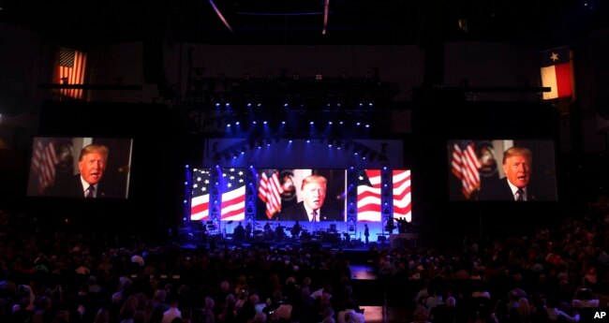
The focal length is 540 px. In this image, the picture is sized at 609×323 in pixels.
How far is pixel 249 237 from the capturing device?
19859 mm

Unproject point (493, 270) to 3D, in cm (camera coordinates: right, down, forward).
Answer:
(388, 223, 1101)

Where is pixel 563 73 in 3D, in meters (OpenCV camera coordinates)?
(9.90, -3.36, 20.48)

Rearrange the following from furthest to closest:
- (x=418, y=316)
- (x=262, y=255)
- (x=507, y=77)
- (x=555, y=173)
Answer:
(x=507, y=77) → (x=555, y=173) → (x=262, y=255) → (x=418, y=316)

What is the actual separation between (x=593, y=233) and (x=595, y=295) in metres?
5.61

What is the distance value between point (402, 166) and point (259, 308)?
47.5ft

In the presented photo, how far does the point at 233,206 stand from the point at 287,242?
275 cm

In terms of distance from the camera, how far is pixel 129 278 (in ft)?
32.4

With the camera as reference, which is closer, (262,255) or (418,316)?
(418,316)

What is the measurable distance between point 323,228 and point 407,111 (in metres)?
5.84

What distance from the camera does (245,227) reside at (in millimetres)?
20797

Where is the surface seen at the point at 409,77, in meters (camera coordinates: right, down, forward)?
(4.37, -3.49, 22.22)

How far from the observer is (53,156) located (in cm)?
1841

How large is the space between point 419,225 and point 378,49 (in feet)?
25.1

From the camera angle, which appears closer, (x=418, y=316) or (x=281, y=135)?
(x=418, y=316)

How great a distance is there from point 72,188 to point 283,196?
24.9ft

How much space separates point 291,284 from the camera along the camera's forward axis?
9281 millimetres

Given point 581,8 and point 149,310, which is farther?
point 581,8

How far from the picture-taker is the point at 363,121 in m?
20.3

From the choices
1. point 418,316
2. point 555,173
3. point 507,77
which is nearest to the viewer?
point 418,316

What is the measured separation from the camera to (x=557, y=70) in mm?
20594

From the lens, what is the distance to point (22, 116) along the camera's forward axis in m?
20.2

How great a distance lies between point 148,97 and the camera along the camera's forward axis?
22047 millimetres
